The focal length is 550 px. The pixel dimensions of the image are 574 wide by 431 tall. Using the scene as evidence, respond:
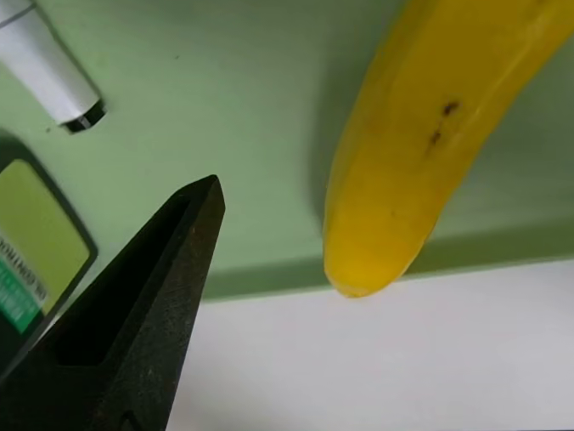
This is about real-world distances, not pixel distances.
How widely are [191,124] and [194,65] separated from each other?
0.075ft

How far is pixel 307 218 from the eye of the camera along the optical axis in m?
0.208

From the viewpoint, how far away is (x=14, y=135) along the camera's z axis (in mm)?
226

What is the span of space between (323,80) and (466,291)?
103mm

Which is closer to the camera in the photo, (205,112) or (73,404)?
(73,404)

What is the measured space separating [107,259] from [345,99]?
14.6 cm

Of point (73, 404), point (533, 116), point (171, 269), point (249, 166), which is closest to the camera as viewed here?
point (73, 404)

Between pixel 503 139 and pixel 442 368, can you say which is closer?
pixel 503 139

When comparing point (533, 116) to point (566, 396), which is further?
point (566, 396)

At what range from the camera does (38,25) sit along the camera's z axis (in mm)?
179

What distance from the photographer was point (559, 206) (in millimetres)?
168

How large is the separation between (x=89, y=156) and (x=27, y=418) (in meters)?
0.163

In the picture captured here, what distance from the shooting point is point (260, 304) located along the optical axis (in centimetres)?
25.8

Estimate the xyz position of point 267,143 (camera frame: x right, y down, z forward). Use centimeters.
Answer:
(-0.6, -2.4, 19.0)

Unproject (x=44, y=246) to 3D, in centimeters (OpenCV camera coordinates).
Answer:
(-9.1, 1.2, 22.9)

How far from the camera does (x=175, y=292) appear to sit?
0.098 meters

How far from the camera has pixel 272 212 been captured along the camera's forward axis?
21.1cm

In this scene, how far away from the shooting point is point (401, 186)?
13.8 cm

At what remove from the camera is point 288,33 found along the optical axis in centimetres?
16.0

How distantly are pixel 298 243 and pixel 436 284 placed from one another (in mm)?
57

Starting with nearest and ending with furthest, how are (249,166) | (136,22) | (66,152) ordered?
(136,22) → (249,166) → (66,152)

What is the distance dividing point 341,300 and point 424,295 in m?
0.037

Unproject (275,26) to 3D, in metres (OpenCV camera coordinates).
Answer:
(-0.003, -0.054, 0.161)
